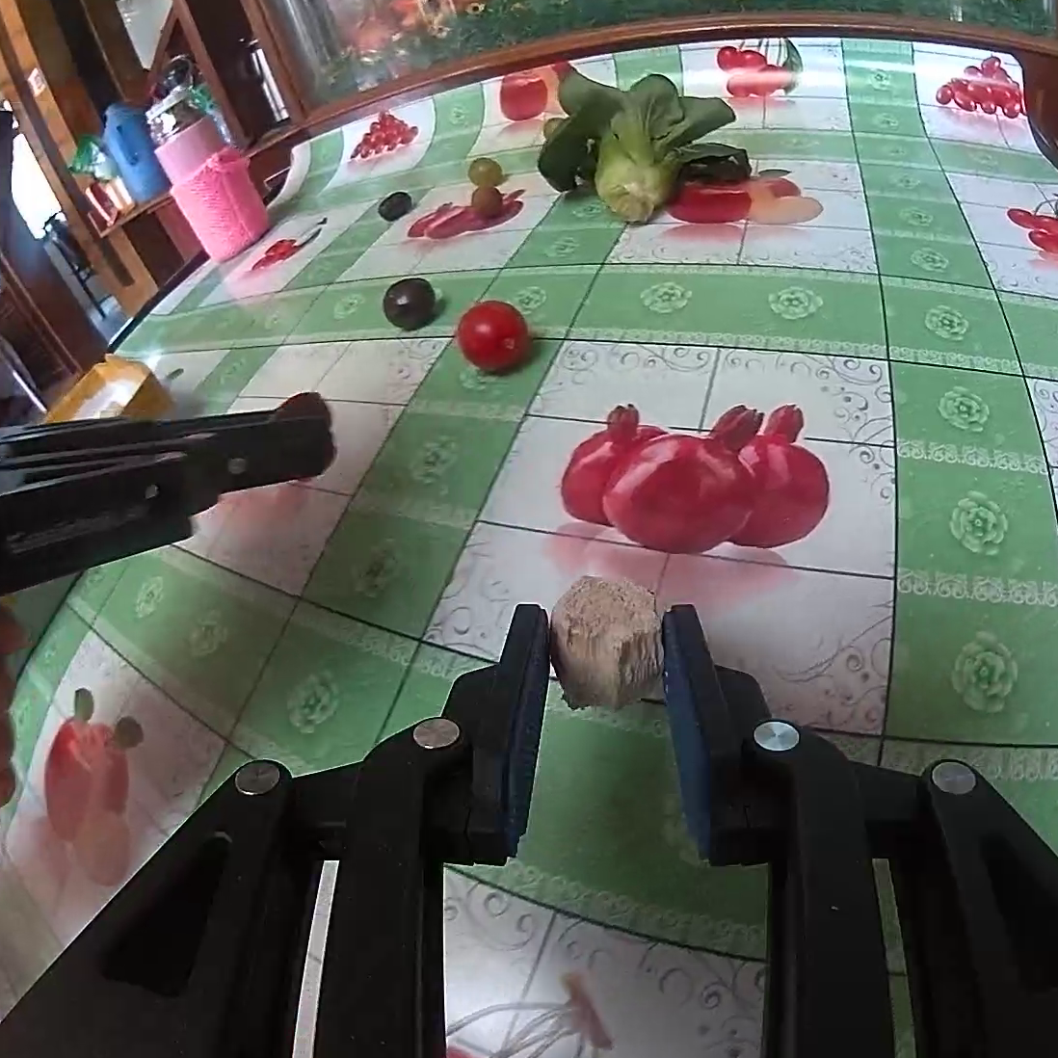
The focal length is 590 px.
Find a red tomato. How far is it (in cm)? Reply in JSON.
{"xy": [492, 331], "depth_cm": 22.9}
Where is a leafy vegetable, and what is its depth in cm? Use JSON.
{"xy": [631, 141], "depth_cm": 29.9}
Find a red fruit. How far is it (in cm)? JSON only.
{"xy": [594, 462], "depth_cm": 20.4}
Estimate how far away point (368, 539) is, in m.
0.204
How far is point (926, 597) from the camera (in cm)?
14.5
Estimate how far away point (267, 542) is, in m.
0.214
